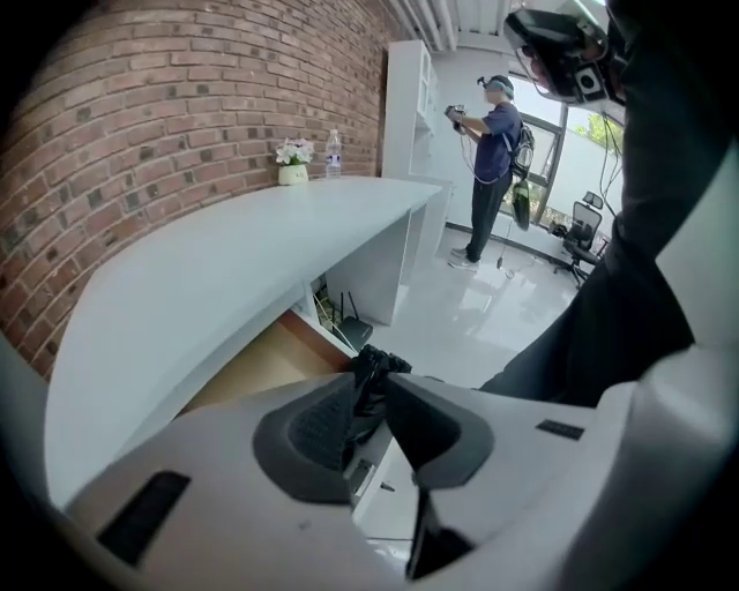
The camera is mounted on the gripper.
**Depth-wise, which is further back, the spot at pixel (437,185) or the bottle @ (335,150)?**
the spot at pixel (437,185)

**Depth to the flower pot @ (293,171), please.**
57.7 centimetres

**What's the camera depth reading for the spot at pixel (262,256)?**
16.8 centimetres

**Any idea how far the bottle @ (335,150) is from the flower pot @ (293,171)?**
20.6 centimetres

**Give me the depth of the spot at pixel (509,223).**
208.6 centimetres

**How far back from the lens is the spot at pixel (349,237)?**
21.1 centimetres

